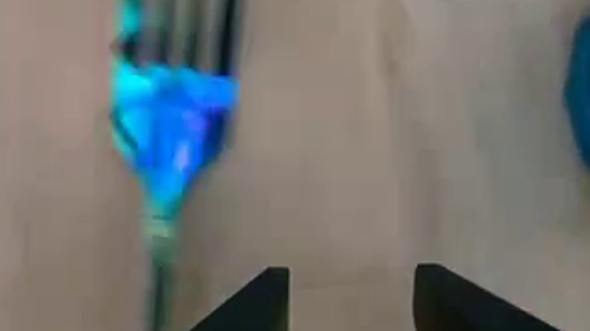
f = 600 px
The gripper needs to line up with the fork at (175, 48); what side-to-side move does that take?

It comes to 3.7 cm left.

